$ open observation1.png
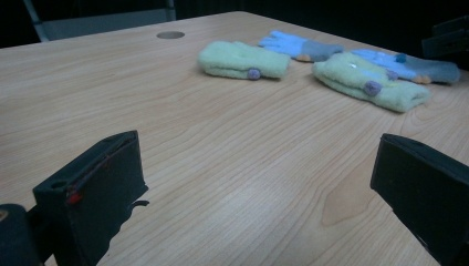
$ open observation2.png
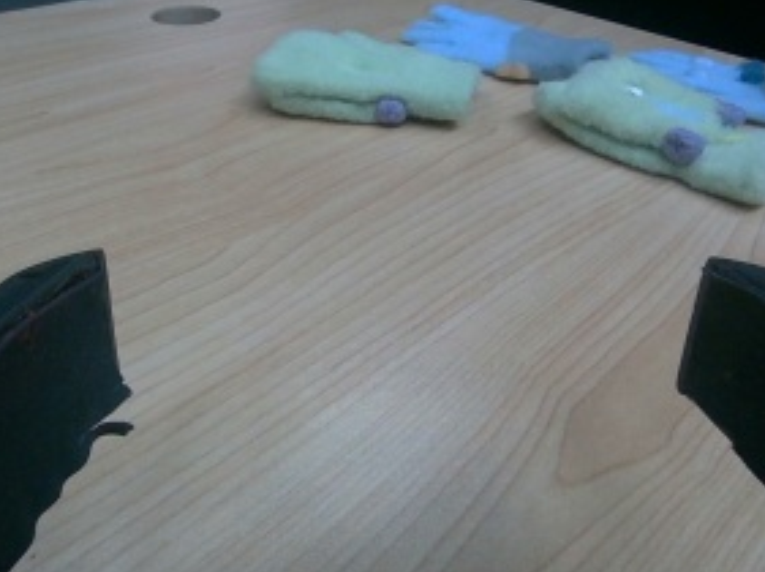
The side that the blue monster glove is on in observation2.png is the right.
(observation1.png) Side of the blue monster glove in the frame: right.
